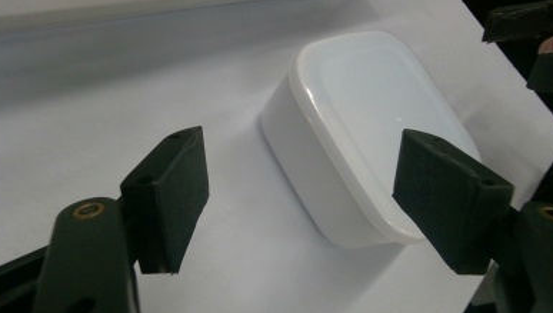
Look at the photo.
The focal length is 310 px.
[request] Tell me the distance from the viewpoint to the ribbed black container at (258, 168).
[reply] I don't see any ribbed black container in this image.
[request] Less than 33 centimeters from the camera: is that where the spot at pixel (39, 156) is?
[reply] Yes.
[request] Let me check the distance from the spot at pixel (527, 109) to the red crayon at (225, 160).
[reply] I can't spot any red crayon.
